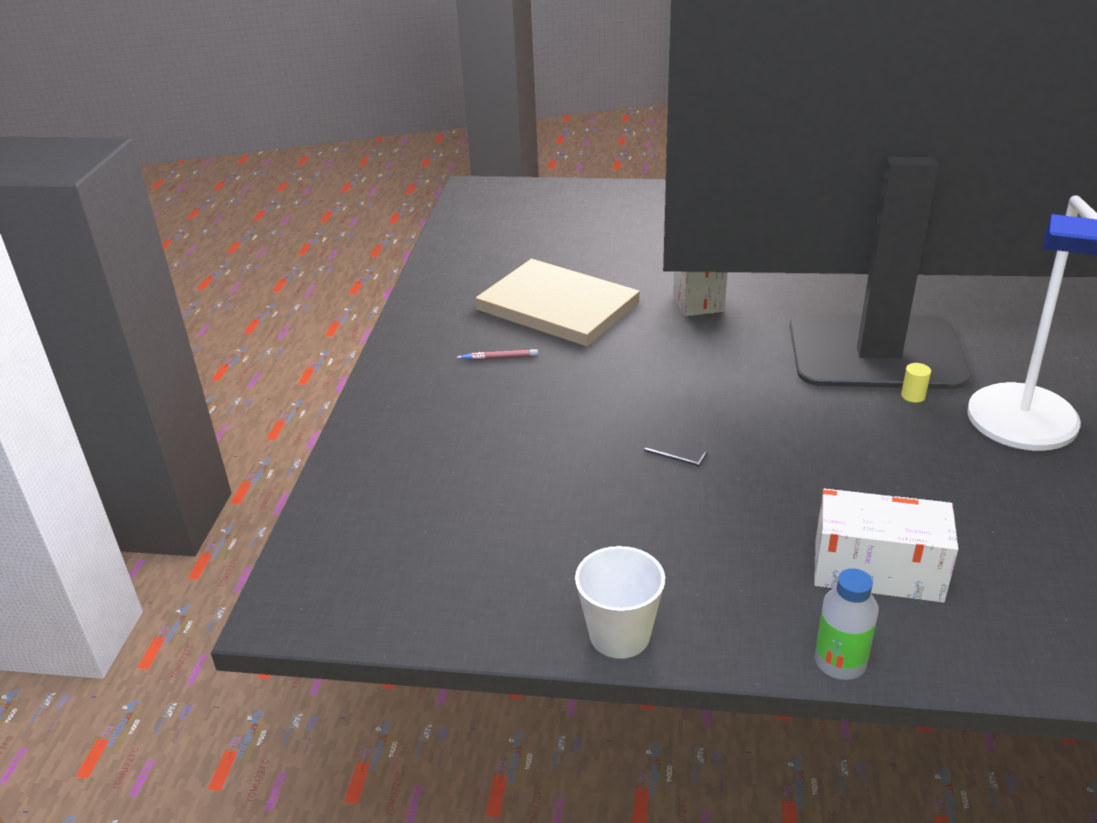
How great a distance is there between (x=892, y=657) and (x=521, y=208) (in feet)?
3.57

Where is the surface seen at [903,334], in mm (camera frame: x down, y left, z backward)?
(-100, -462, -1367)

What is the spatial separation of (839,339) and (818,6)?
0.45m

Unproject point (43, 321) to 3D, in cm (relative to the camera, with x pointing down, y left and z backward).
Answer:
(-16.0, 89.7, -186.8)

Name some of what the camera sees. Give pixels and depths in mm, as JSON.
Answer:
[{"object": "pen", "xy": [501, 354], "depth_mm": 1439}, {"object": "box", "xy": [887, 543], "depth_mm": 1022}]

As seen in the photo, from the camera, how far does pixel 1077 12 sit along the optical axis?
1.14 meters

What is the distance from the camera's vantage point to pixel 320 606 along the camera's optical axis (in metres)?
1.08

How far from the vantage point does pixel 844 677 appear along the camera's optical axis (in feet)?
3.20

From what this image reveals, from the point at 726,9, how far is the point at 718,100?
103 millimetres

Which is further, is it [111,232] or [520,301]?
[111,232]

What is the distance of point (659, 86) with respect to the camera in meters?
4.19

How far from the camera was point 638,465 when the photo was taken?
1.24m

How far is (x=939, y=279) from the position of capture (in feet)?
5.17

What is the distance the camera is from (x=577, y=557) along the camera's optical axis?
1.12m

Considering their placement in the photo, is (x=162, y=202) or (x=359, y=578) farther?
(x=162, y=202)

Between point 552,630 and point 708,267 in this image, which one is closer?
point 552,630

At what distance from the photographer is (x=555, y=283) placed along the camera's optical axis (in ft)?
5.14

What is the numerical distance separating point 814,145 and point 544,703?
1.07 metres
